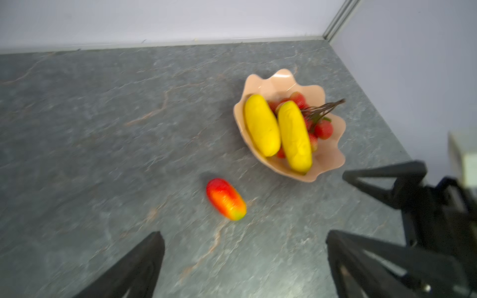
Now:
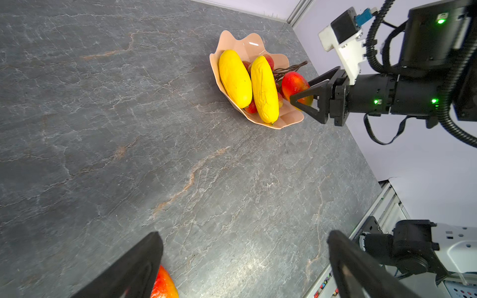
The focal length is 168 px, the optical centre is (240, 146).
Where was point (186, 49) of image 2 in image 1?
[214, 95]
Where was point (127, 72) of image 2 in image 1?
[161, 131]
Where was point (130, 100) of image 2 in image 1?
[162, 159]
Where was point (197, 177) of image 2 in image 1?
[223, 236]
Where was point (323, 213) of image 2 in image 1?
hidden
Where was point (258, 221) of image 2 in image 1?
[291, 288]
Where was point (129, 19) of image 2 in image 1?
[164, 78]
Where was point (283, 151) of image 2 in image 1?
[321, 196]
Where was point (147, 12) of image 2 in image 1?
[180, 67]
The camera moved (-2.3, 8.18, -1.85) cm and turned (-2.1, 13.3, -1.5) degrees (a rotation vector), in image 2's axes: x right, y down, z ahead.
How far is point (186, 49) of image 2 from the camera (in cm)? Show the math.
Match in image 1: (214, 95)
Lens distortion: small, but non-square pixels can throw off triangulation
Estimated depth ≈ 39.3 cm
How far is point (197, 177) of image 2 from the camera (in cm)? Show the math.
Match in image 1: (223, 236)
Lens distortion: small, but non-square pixels can throw off triangulation
Estimated depth ≈ 29.9 cm
